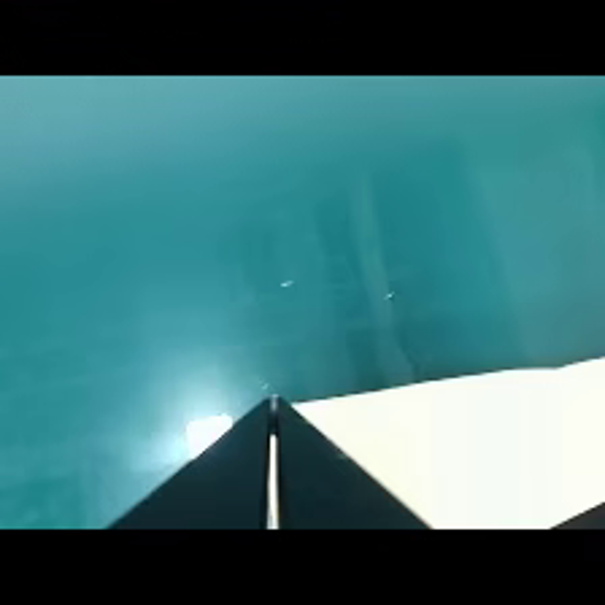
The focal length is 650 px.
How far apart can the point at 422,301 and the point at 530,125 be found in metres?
0.17

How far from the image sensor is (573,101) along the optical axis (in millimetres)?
519

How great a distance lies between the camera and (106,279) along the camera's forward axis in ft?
1.64

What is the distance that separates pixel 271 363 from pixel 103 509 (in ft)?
0.51

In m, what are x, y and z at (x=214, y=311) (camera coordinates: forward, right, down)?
(0.488, -0.051, -0.001)

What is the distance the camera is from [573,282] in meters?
0.48

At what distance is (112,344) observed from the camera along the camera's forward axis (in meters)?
0.49

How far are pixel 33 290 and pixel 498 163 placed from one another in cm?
37.4

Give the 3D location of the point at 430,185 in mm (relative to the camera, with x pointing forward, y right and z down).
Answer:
(507, 116, -100)

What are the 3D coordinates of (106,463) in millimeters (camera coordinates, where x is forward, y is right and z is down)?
(465, -126, 108)

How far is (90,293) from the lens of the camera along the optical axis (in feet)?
1.63

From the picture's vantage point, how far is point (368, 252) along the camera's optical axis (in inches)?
19.49

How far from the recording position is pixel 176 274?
497 millimetres

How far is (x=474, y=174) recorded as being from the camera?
1.665 ft

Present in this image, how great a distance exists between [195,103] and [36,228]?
6.43 inches

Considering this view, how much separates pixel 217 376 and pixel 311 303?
0.09m

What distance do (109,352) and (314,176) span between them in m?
0.21

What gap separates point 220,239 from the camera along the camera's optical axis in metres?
0.50
